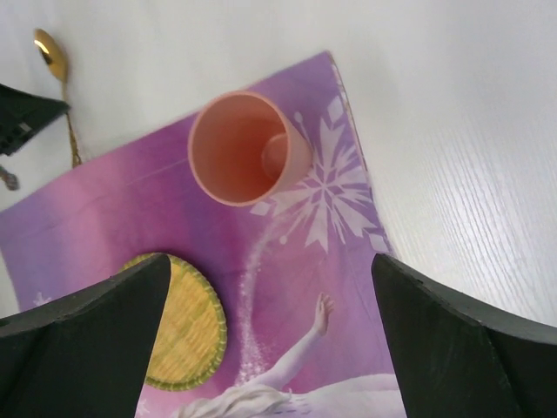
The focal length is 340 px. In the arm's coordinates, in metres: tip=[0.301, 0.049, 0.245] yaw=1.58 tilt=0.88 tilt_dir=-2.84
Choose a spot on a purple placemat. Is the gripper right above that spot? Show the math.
Purple placemat: at (308, 241)
Spot straight below the gripper: (342, 223)
Error right in the image ≈ -0.038 m
Error up in the image ≈ -0.022 m
Image right, in the arm's axes = (cos(yaw), sin(yaw)) = (cos(1.58), sin(1.58)) = (-0.009, 1.000)
Image up, in the arm's axes = (-sin(yaw), cos(yaw)) = (-1.000, -0.009)
Move = error right · image right + error up · image up = -0.038 · (-0.009, 1.000) + (-0.022) · (-1.000, -0.009) = (0.022, -0.038) m
Goal = tip + move = (0.301, 0.049) + (0.022, -0.038) = (0.323, 0.011) m
Distance to move = √(0.022² + (-0.038)²) = 0.044 m
Lined up (within 0.02 m)? 0.044 ≥ 0.02, so no
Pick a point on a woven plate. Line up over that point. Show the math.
Woven plate: at (190, 343)
Spot straight below the gripper: (342, 223)
Error right in the image ≈ -0.190 m
Error up in the image ≈ -0.158 m
Image right, in the arm's axes = (cos(yaw), sin(yaw)) = (cos(1.58), sin(1.58)) = (-0.009, 1.000)
Image up, in the arm's axes = (-sin(yaw), cos(yaw)) = (-1.000, -0.009)
Move = error right · image right + error up · image up = -0.190 · (-0.009, 1.000) + (-0.158) · (-1.000, -0.009) = (0.160, -0.189) m
Goal = tip + move = (0.301, 0.049) + (0.160, -0.189) = (0.461, -0.140) m
Distance to move = √(0.160² + (-0.189)²) = 0.248 m
Lined up before moving (within 0.02 m)? 0.248 ≥ 0.02, so no
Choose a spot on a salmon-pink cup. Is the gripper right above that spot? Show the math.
Salmon-pink cup: at (248, 154)
Spot straight below the gripper: (342, 223)
Error right in the image ≈ -0.094 m
Error up in the image ≈ 0.072 m
Image right, in the arm's axes = (cos(yaw), sin(yaw)) = (cos(1.58), sin(1.58)) = (-0.009, 1.000)
Image up, in the arm's axes = (-sin(yaw), cos(yaw)) = (-1.000, -0.009)
Move = error right · image right + error up · image up = -0.094 · (-0.009, 1.000) + 0.072 · (-1.000, -0.009) = (-0.071, -0.095) m
Goal = tip + move = (0.301, 0.049) + (-0.071, -0.095) = (0.230, -0.046) m
Distance to move = √((-0.071)² + (-0.095)²) = 0.119 m
Lined up (within 0.02 m)? 0.119 ≥ 0.02, so no
